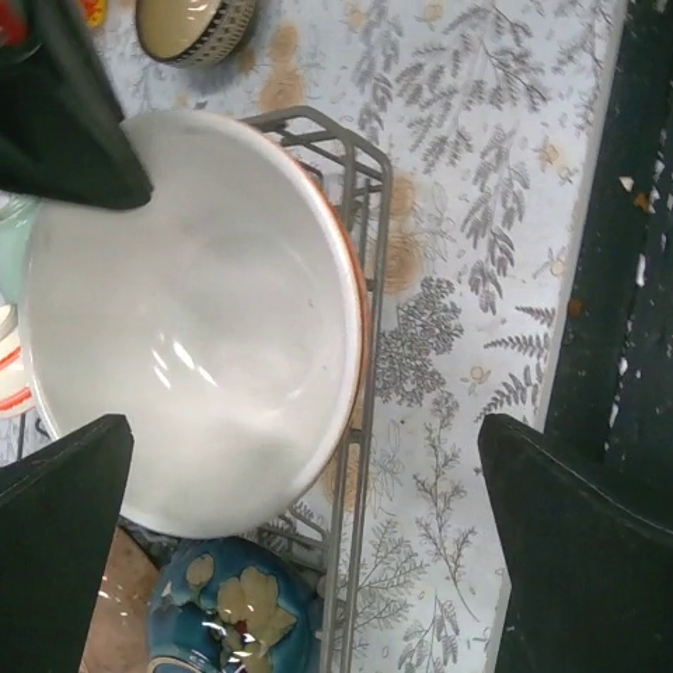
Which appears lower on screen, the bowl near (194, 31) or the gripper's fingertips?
The gripper's fingertips are lower in the photo.
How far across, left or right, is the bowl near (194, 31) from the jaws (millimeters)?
From here, 92 mm to the left.
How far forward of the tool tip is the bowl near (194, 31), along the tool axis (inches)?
About 15.4 in, forward only.
